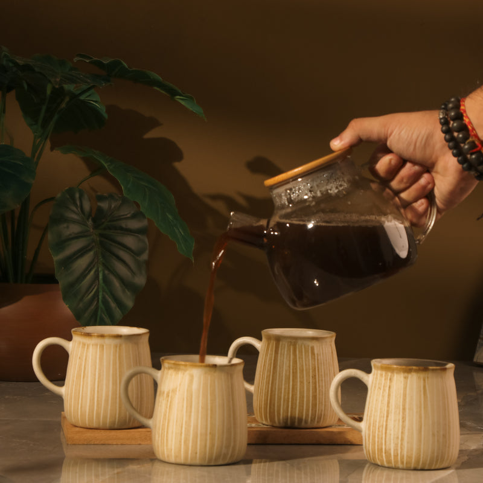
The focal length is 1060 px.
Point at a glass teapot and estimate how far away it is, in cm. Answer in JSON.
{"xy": [330, 232], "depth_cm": 96.2}
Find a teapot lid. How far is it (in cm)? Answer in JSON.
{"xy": [307, 167], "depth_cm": 96.7}
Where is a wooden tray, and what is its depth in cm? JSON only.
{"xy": [254, 434], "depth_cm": 101.0}
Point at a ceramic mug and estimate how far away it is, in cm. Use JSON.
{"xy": [406, 413], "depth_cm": 89.8}
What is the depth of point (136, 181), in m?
1.31
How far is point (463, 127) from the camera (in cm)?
106.8
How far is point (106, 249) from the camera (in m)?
1.35
